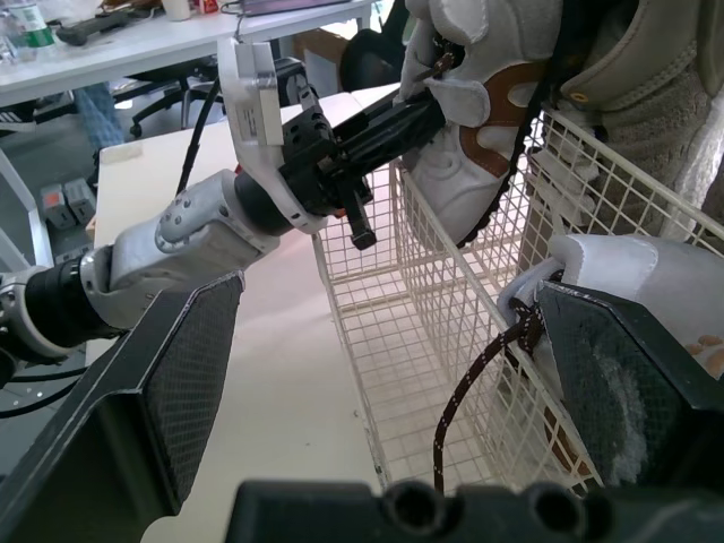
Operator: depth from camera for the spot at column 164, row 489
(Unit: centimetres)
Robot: Estimated at 6.7 centimetres.
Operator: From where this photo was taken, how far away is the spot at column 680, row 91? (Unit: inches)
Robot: The camera is 7.1 inches from the spot at column 680, row 91.
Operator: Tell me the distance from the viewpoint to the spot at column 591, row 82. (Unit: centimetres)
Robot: The depth is 18.7 centimetres.
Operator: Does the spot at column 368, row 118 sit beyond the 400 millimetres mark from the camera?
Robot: No.
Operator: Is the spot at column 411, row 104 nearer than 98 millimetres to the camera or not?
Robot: No.
